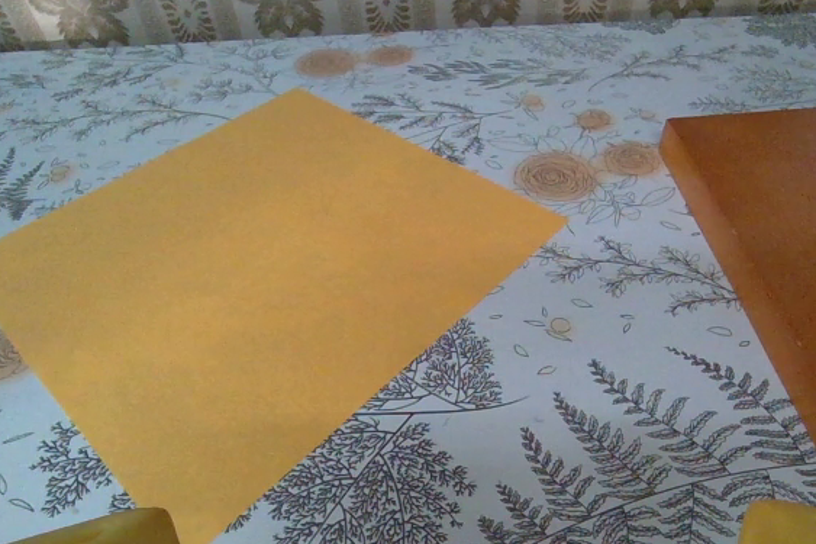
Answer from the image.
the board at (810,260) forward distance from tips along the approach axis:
0.135 m
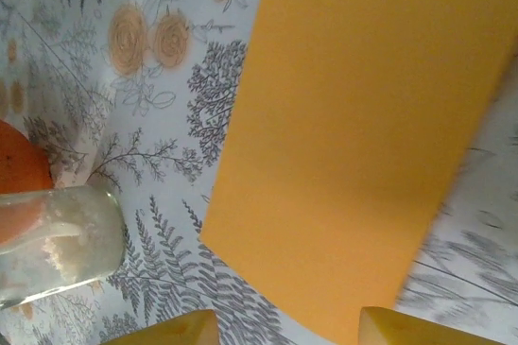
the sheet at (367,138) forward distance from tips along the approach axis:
0.059 m
